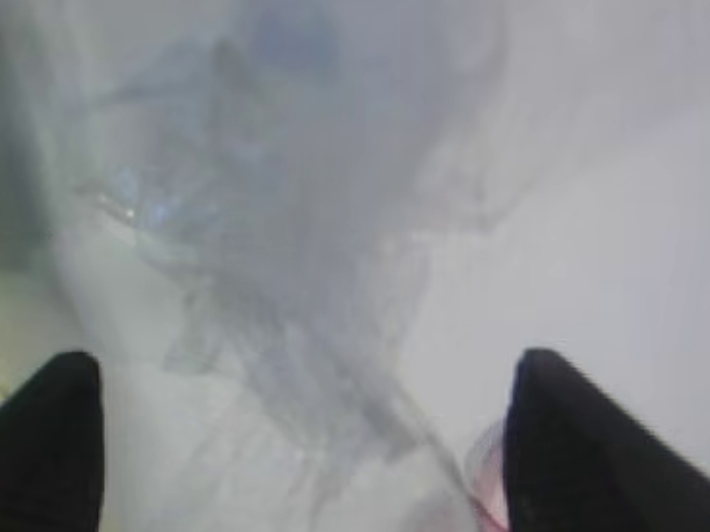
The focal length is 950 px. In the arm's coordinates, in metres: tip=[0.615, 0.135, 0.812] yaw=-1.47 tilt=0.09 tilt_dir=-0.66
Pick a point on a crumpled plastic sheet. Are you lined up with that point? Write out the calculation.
Crumpled plastic sheet: at (289, 177)
Where the gripper would land: (289, 274)
Error right in the image ~ 0.001 m
Error up in the image ~ 0.018 m
Image right, in the arm's axes = (cos(yaw), sin(yaw)) = (cos(-1.47), sin(-1.47)) = (0.101, -0.995)
Image up, in the arm's axes = (-sin(yaw), cos(yaw)) = (0.995, 0.101)
Move = error right * image right + error up * image up = 0.001 * (0.101, -0.995) + 0.018 * (0.995, 0.101) = (0.018, 0.001) m
Goal = tip + move = (0.615, 0.135) + (0.018, 0.001) = (0.633, 0.136) m
Length of the move = sqrt(0.018**2 + 0.001**2) = 0.018 m
Lined up (within 0.02 m)? 0.018 < 0.02, so yes
